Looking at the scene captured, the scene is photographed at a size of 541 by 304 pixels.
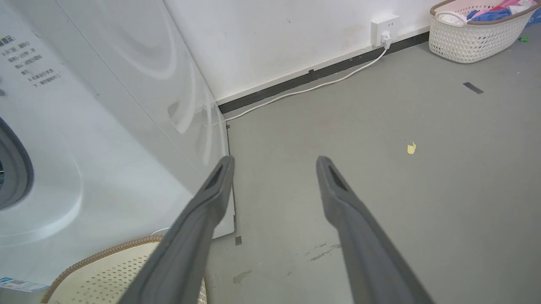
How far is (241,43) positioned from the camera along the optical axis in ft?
2.30

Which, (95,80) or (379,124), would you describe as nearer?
(95,80)

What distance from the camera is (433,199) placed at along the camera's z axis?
1.481ft

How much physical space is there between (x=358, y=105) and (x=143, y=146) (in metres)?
0.66

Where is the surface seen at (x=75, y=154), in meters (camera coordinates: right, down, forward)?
(-0.245, 0.008, 0.252)

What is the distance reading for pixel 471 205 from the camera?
42.0 centimetres

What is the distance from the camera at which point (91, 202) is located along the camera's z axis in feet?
1.04

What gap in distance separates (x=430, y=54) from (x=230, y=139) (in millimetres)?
844

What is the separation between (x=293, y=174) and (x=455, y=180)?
385mm

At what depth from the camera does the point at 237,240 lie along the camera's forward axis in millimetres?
503

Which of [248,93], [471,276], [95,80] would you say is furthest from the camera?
[248,93]

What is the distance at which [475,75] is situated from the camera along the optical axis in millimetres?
656

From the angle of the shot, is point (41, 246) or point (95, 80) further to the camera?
point (41, 246)

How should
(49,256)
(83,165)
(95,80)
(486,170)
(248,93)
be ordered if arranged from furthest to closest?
1. (248,93)
2. (486,170)
3. (49,256)
4. (83,165)
5. (95,80)

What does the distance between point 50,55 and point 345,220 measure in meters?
0.27

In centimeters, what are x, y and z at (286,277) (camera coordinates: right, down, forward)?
(3.7, 26.9, 42.3)

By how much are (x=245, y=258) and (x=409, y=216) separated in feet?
1.24

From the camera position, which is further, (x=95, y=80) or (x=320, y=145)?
(x=320, y=145)

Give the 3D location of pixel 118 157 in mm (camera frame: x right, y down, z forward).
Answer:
(-199, 12, 269)

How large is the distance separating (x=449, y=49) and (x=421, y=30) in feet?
0.51

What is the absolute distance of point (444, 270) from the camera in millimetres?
362

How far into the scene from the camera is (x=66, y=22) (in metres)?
0.20

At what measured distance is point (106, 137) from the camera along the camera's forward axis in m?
0.24
